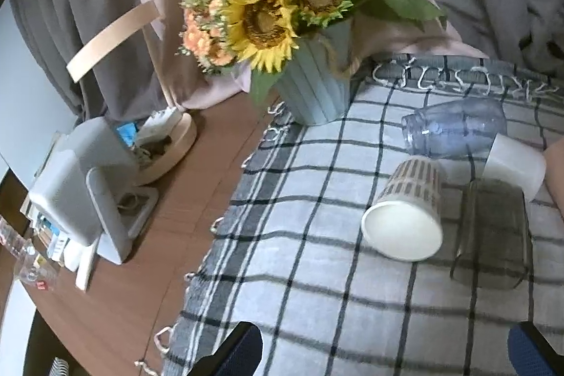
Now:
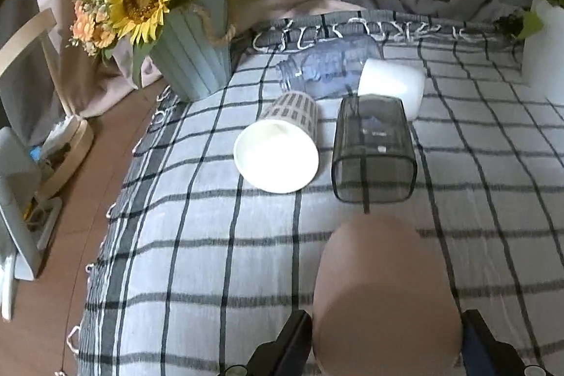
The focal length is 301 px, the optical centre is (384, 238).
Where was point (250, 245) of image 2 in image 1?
[364, 304]
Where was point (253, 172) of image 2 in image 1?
[377, 238]
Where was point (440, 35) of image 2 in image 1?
[556, 97]
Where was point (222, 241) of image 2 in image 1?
[337, 294]
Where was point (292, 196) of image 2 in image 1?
[408, 265]
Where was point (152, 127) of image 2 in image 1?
[264, 143]
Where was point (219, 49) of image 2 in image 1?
[341, 81]
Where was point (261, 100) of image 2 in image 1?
[382, 145]
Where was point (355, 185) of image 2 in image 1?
[468, 266]
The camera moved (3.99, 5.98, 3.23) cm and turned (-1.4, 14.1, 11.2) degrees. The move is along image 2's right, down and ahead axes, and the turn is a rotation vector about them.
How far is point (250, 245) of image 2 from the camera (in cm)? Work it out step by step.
In image 1: (364, 304)
Lens distortion: too large to triangulate
Estimated depth ≈ 24.1 cm
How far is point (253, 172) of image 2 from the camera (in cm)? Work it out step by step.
In image 1: (377, 238)
Lens distortion: too large to triangulate
Estimated depth ≈ 24.6 cm
